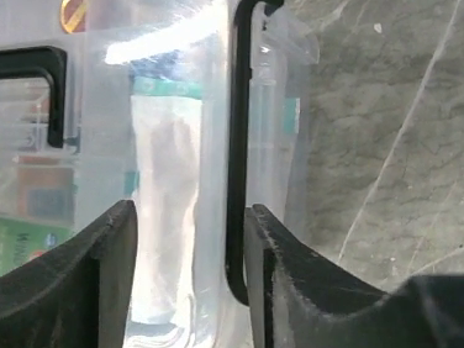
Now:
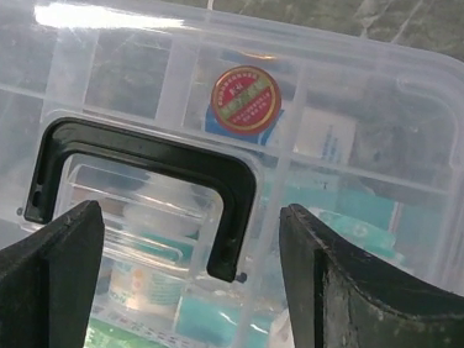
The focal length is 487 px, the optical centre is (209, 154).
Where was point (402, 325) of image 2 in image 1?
on the gripper
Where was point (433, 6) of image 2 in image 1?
out of view
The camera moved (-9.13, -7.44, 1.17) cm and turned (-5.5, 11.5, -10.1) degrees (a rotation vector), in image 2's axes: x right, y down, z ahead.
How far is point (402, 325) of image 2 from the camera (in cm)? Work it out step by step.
Same point in image 1: it moves with the camera, so can't triangulate
Depth ≈ 5.3 cm
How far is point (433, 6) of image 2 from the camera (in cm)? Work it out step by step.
Same point in image 1: out of view, so can't triangulate
Depth ≈ 26.5 cm
